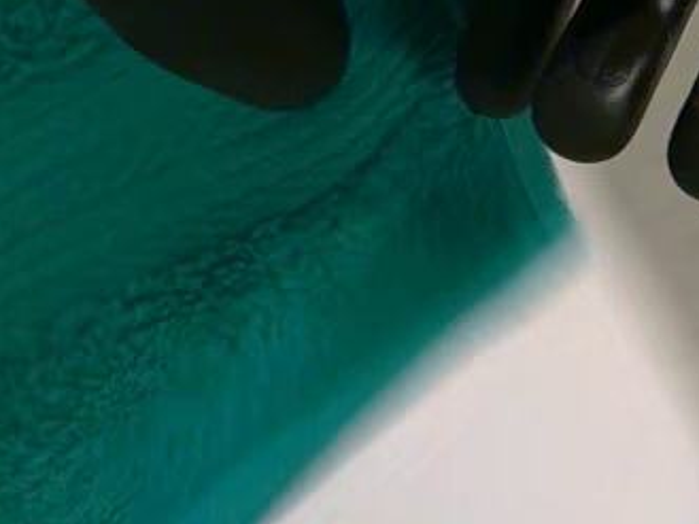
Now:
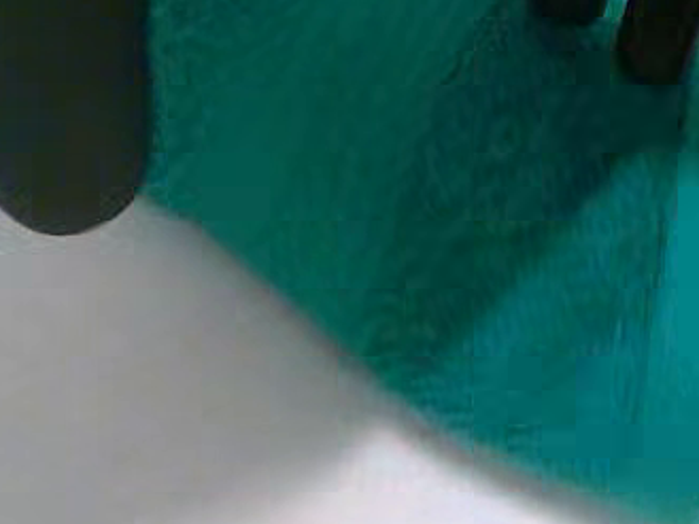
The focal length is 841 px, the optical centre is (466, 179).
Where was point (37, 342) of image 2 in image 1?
out of view
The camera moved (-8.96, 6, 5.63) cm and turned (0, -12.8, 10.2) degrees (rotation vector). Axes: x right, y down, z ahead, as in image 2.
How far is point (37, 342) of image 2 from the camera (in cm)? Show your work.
In image 1: out of view, so can't triangulate
Estimated depth ≈ 12.2 cm
